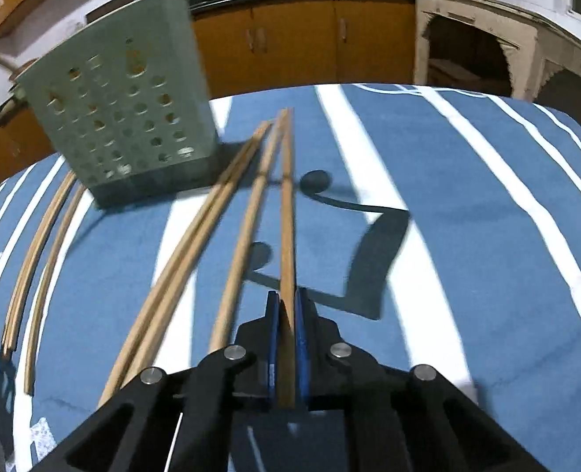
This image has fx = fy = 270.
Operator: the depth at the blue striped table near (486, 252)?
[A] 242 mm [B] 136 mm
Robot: B
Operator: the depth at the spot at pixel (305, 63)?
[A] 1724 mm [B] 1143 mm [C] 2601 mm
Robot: B
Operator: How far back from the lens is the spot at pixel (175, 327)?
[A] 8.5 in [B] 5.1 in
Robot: B
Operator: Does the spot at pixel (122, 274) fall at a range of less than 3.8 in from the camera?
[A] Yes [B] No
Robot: B
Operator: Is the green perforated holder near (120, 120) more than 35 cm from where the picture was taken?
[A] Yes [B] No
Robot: B
